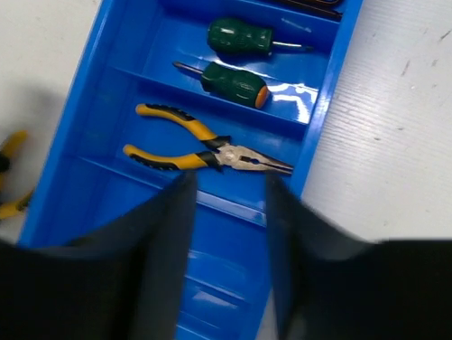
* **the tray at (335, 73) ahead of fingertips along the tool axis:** 10.5 cm
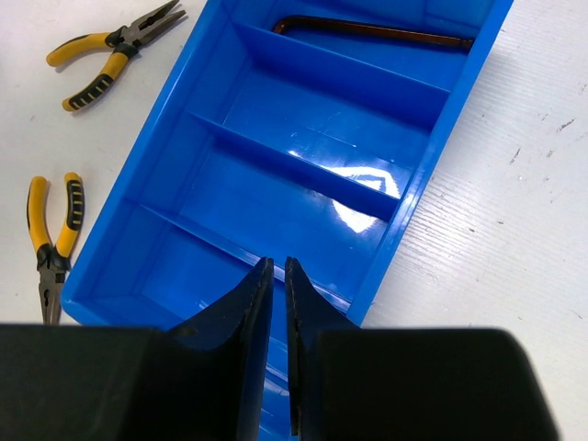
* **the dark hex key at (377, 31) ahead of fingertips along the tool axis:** 24.9 cm
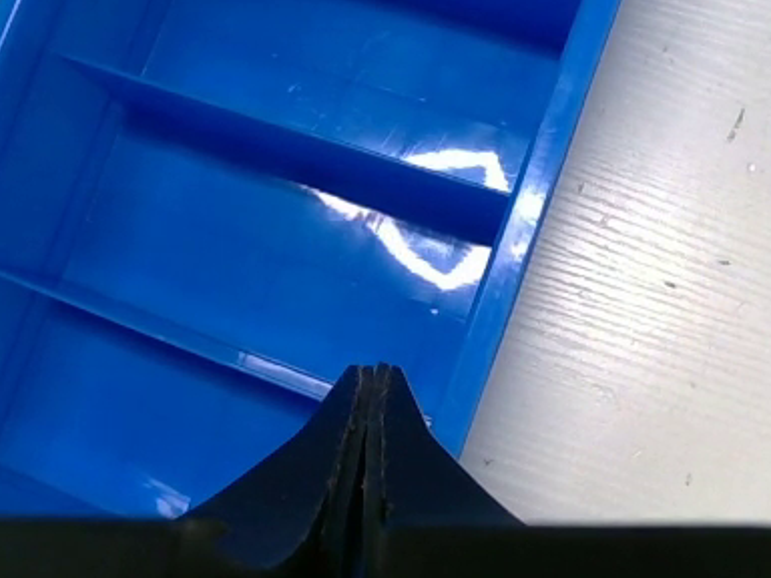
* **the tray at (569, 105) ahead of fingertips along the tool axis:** 10.9 cm
